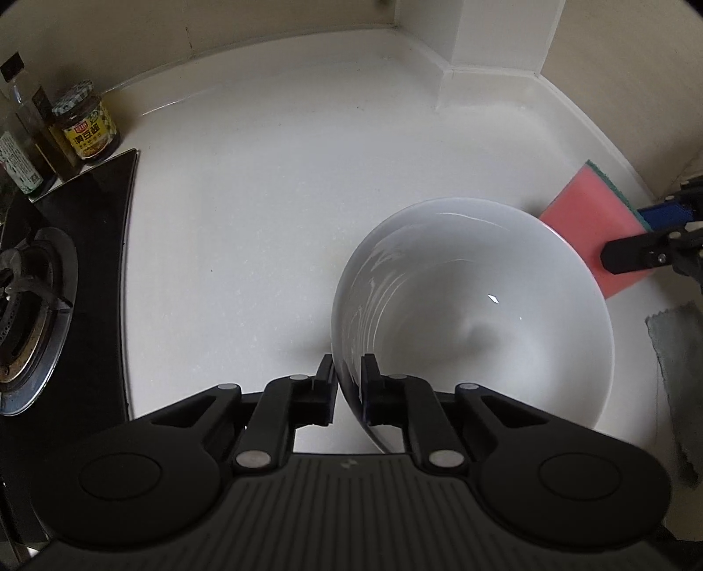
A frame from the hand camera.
> Using depth, how far is pixel (341, 105) from pixel (554, 172)? Tell me briefly.
Roughly 277 millimeters in a straight line.
> Looking at this photo, what's the depth of pixel (554, 172)? Tell me briefly.
Estimated at 337 millimeters.
> Pixel (205, 308) is how far from the camera? Tell me briefly.
Estimated at 242 millimeters.
> How far away does pixel (584, 103) sit from the point where this was shot? Tell me briefly.
It's 274 millimeters away.
> Give me the direct distance from pixel (454, 193) to pixel (584, 103). Tell me briefly.
Somewhere around 219 millimeters.
> the camera and pixel (341, 105) less than 300 millimeters apart? (Y/N)
N
